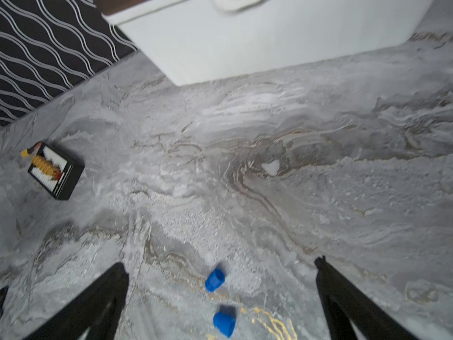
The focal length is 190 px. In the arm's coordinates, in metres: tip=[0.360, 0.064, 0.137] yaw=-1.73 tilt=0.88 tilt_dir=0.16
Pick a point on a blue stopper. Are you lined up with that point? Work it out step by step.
Blue stopper: pixel (216, 279)
Spot straight below the gripper: (266, 258)
Gap right in the image ≈ -0.054 m
Gap up in the image ≈ -0.020 m
Image right, in the arm's axes = (cos(yaw), sin(yaw)) = (cos(-1.73), sin(-1.73)) = (-0.159, -0.987)
Image up, in the arm's axes = (-sin(yaw), cos(yaw)) = (0.987, -0.159)
Move = gap right × image right + gap up × image up = -0.054 × (-0.159, -0.987) + (-0.020) × (0.987, -0.159) = (-0.011, 0.056) m
Target = tip + move = (0.360, 0.064) + (-0.011, 0.056) = (0.349, 0.120) m
Distance to move = √((-0.011)² + 0.056²) = 0.057 m
Lined up (within 0.02 m)? 0.057 ≥ 0.02, so no
